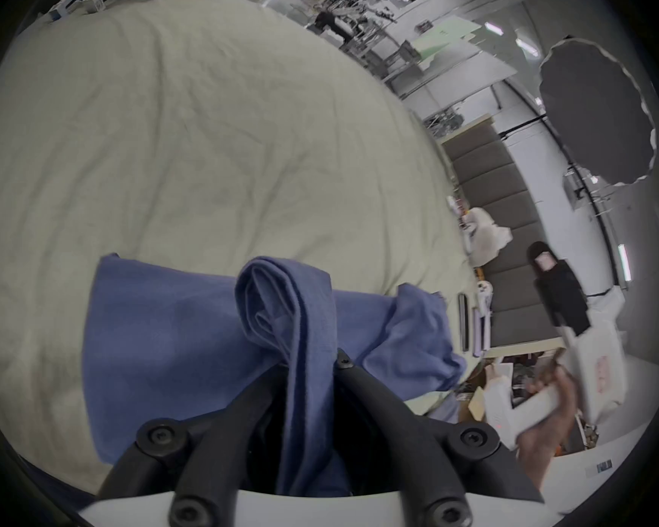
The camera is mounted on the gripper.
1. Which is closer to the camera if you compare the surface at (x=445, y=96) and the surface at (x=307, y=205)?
The surface at (x=307, y=205)
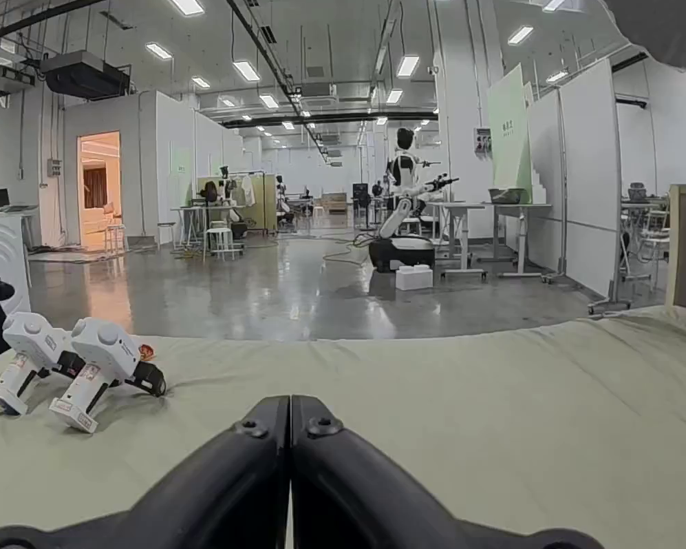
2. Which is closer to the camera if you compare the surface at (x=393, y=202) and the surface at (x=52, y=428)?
The surface at (x=52, y=428)
